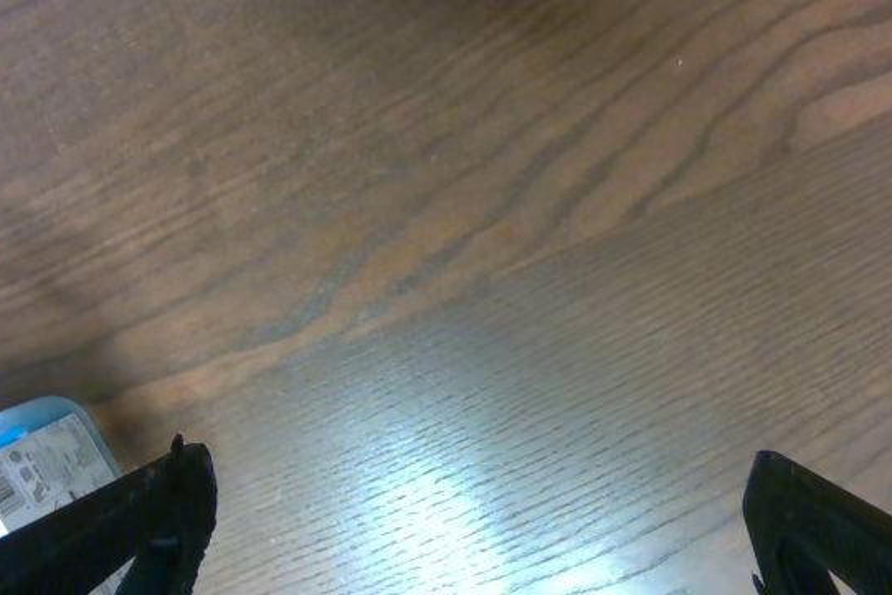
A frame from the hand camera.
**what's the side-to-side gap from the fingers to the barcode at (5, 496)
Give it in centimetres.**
Something like 18.6 cm to the left.

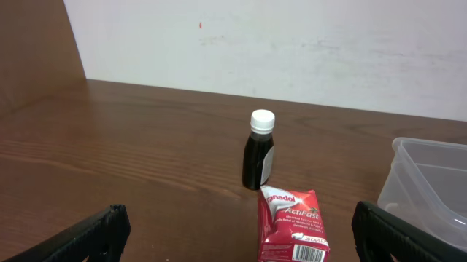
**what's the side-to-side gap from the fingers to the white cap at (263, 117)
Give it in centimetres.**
Something like 3.6 cm to the right.

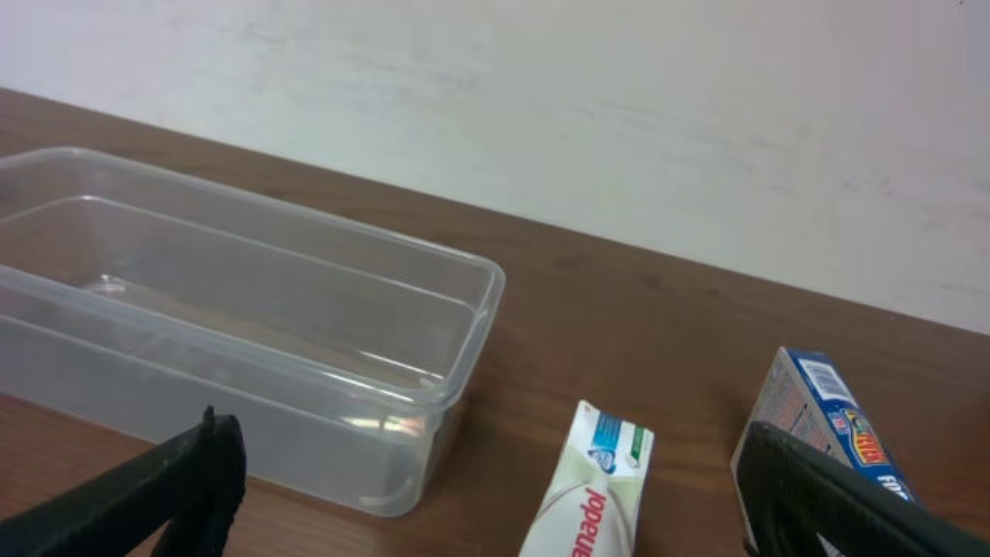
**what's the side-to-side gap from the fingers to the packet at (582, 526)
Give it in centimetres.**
Something like 4.4 cm to the right.

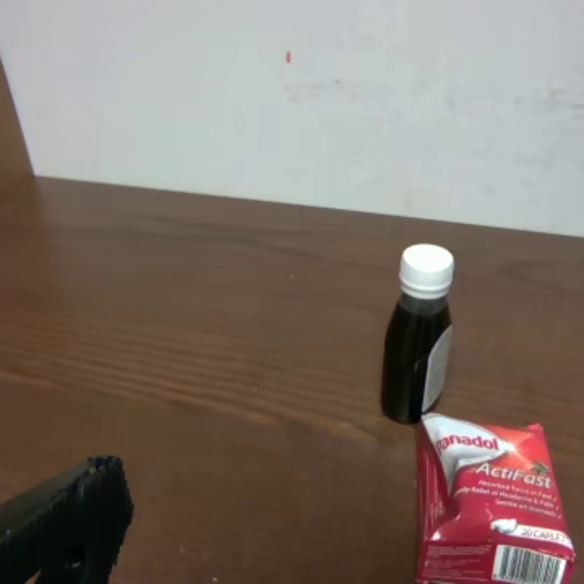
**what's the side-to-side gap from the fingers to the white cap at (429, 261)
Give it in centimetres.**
Something like 3.6 cm to the right.

